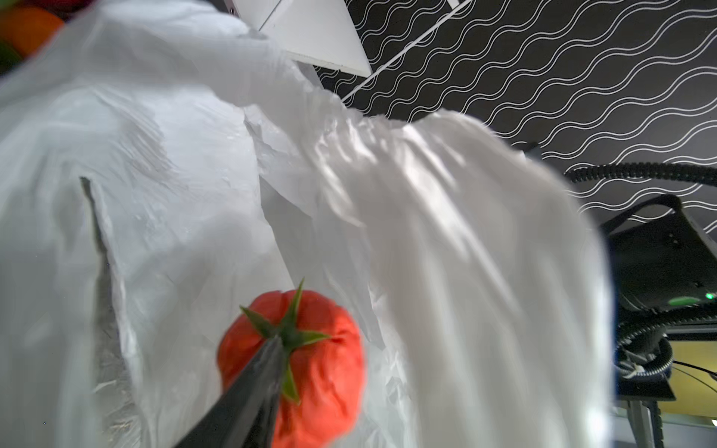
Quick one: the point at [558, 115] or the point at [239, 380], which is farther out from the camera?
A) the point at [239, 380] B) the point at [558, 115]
B)
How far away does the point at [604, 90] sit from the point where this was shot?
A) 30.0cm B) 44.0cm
B)
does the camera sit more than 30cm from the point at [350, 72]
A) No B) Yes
B)
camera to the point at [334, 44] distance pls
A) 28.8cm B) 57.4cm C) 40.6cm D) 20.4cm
C)
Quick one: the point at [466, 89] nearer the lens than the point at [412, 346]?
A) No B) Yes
A)
